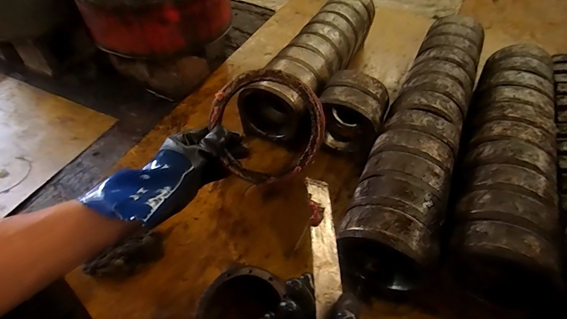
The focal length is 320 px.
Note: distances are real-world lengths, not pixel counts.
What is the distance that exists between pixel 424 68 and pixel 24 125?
1436 mm

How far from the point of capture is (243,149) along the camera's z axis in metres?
0.472

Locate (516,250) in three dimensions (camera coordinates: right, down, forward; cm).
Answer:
(47.3, 18.5, 64.6)

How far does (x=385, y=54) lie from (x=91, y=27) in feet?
4.060

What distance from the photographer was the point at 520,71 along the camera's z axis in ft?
3.406

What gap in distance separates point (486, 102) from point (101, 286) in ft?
4.061

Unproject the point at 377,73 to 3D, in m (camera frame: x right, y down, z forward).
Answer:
(0.420, -0.384, 1.424)

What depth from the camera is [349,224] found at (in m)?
0.741

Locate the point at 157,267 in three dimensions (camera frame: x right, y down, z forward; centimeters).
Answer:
(-34.2, 29.4, 86.6)

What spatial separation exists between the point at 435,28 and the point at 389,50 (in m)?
0.331

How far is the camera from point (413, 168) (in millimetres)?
797

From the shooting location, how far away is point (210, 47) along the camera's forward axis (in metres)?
1.586

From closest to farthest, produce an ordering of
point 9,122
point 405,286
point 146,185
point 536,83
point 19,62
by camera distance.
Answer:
point 146,185
point 405,286
point 536,83
point 9,122
point 19,62

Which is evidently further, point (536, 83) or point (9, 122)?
point (9, 122)

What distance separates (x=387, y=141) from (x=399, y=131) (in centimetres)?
4.2

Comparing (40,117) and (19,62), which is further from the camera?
(19,62)

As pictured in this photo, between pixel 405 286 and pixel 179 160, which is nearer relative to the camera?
pixel 179 160

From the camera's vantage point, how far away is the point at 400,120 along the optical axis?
0.931m

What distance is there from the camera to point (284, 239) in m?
0.925

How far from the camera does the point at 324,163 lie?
1.108 meters

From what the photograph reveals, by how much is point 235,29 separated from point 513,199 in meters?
1.394

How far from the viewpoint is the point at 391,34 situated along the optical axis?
5.494 feet

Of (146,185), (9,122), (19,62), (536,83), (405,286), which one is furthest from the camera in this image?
(19,62)
